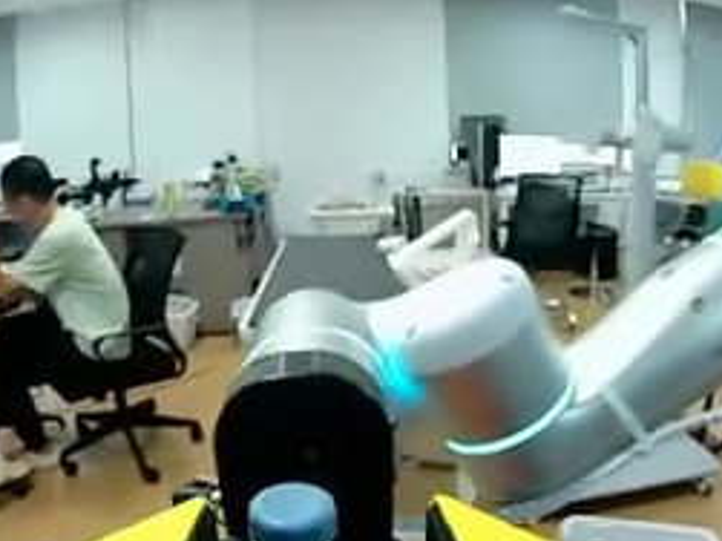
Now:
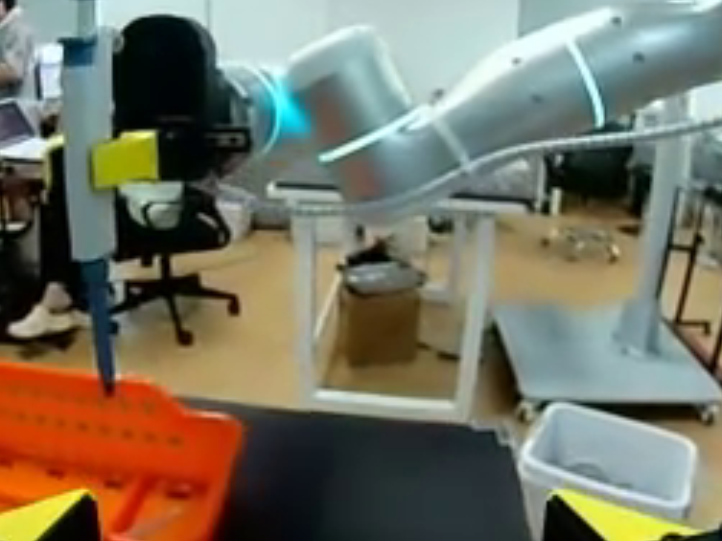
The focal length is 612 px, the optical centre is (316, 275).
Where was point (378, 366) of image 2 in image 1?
hidden
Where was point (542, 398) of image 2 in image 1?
hidden
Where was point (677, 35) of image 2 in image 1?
out of view
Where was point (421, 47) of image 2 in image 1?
[351, 128]
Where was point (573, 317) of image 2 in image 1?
hidden
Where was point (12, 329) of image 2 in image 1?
out of view
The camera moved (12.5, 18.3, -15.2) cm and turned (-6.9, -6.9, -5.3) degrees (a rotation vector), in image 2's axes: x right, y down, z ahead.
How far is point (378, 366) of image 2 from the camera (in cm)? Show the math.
In image 1: hidden, so can't triangulate
Estimated depth ~ 227.4 cm
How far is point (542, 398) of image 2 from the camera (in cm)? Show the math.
In image 1: hidden, so can't triangulate
Estimated depth ~ 184.4 cm
